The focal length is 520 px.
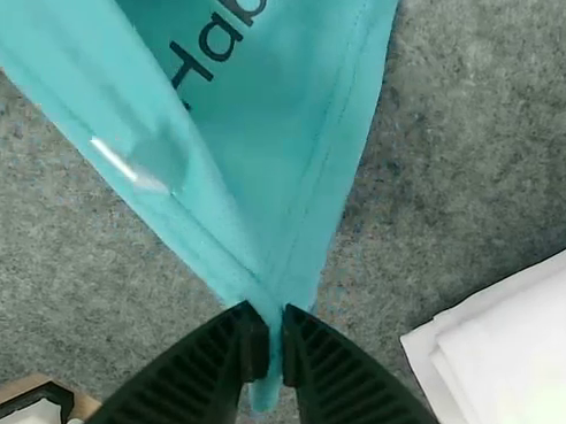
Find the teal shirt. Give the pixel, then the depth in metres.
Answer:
(241, 107), 0.208 metres

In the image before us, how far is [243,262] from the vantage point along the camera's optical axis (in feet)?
0.490

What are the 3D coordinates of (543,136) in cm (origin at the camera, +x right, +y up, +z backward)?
(12.0, 3.5, -23.5)

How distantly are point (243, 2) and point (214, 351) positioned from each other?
0.142 meters

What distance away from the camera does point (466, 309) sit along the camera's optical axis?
0.750 ft

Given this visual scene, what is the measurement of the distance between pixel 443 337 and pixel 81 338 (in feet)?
0.555

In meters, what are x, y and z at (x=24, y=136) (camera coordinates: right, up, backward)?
(-0.109, 0.032, -0.227)

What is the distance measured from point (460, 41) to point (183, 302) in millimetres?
172

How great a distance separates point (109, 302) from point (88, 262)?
0.022 metres

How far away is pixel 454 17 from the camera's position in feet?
0.724

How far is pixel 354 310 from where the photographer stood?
0.254 meters

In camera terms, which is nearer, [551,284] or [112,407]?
[112,407]

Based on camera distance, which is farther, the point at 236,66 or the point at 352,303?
the point at 352,303

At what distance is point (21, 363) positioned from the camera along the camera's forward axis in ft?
0.835

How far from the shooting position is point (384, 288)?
252mm

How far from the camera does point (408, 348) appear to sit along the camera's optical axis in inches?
9.31

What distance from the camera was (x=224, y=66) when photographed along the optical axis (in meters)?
0.206
